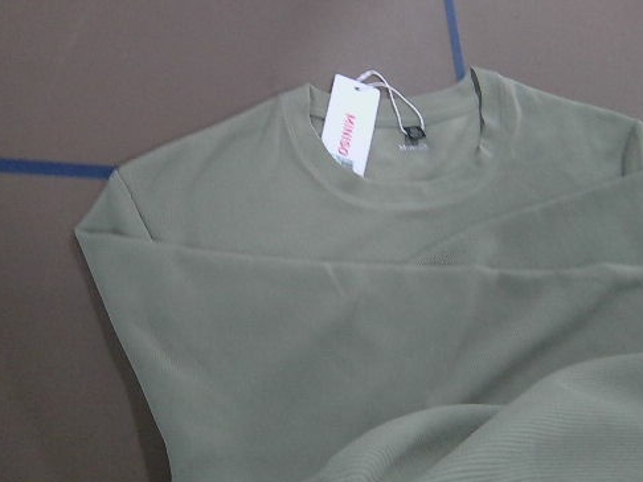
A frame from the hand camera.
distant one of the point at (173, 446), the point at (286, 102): the point at (286, 102)
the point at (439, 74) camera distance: 51.8 centimetres
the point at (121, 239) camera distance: 40.9 centimetres
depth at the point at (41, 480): 35.2 centimetres
